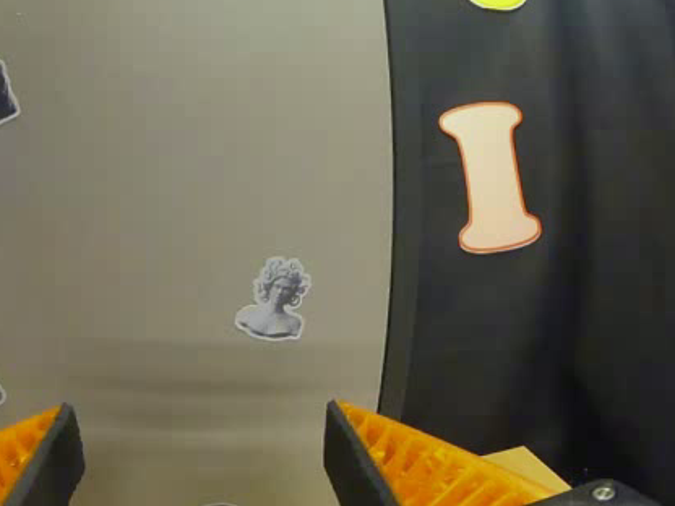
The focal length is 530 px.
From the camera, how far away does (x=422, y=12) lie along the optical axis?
2.962ft

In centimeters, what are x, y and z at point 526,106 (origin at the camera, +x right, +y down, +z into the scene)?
(37.9, -29.8, 92.1)

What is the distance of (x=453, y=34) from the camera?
910 millimetres

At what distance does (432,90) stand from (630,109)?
0.41 metres

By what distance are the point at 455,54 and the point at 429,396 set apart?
69.9cm

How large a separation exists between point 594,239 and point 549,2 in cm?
56.5

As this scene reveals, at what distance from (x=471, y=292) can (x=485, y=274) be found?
0.143 ft

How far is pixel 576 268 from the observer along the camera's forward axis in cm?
93.1

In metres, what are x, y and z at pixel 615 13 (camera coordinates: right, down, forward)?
(0.624, -0.510, 0.864)

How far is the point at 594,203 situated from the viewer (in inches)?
36.01

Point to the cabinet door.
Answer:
(135, 235)

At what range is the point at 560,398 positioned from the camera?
937 mm

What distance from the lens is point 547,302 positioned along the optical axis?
916 millimetres

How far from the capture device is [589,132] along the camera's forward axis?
922 mm

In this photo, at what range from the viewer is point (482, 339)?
35.12 inches
